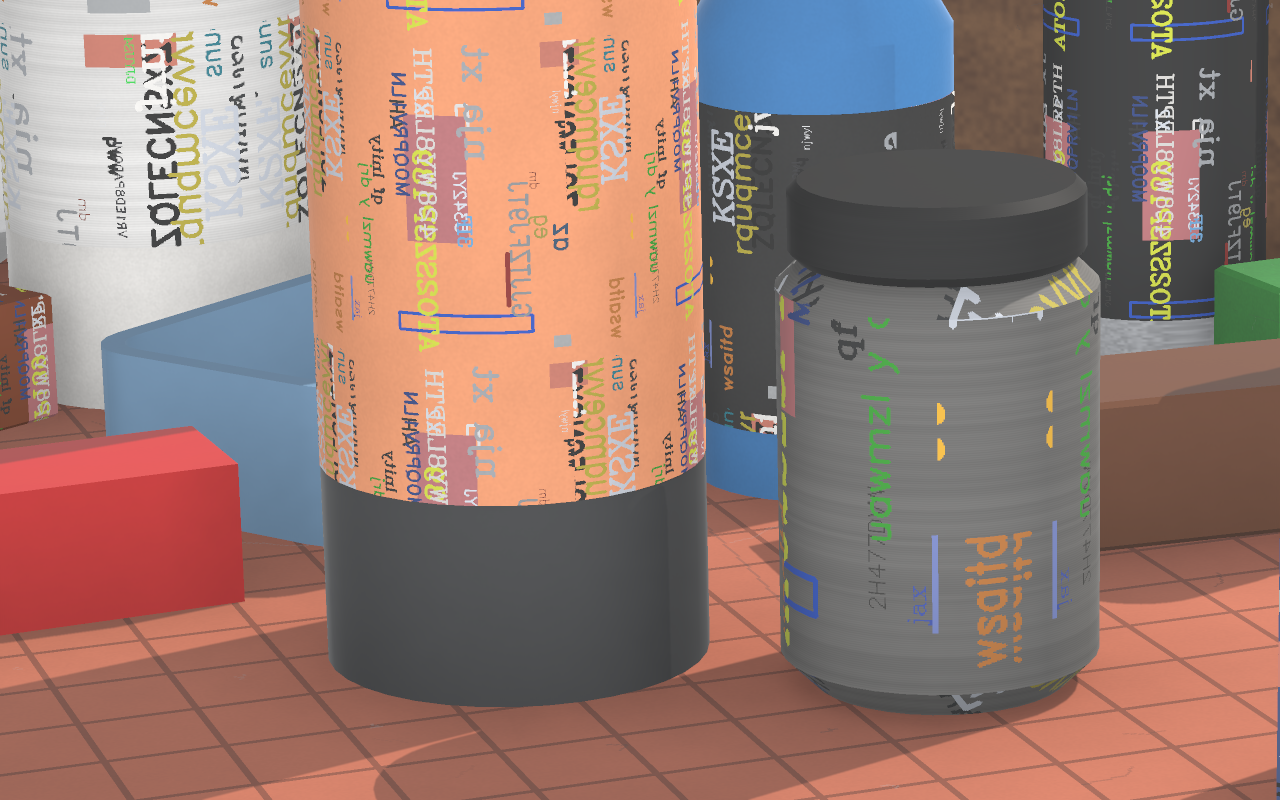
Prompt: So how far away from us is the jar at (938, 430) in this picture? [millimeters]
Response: 827 mm

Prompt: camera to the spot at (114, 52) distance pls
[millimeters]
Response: 1055 mm

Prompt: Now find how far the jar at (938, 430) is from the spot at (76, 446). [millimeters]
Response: 204 mm

